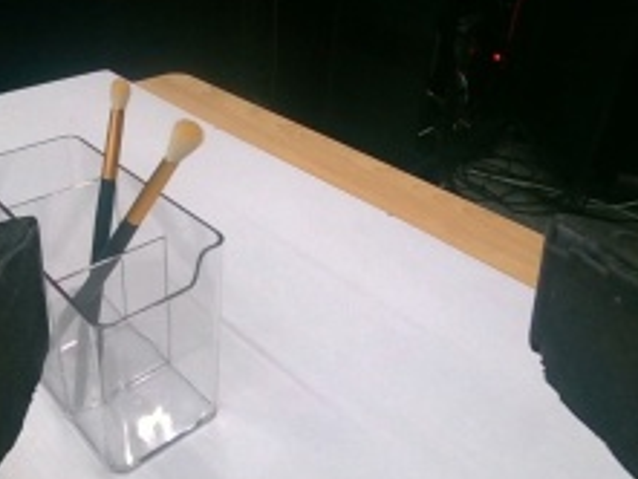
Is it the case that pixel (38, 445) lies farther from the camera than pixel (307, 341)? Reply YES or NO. NO
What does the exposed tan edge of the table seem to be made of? It seems to be made of wood or a wood-look material.
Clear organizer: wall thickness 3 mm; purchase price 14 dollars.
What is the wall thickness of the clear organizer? 3 mm
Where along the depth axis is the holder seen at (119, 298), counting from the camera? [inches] 10.7 inches
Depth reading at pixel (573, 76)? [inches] 69.8 inches
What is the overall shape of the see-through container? It is a rectangular box with an open top.
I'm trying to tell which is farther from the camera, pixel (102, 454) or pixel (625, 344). Pixel (102, 454)
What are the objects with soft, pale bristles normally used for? They are normally used for applying makeup.
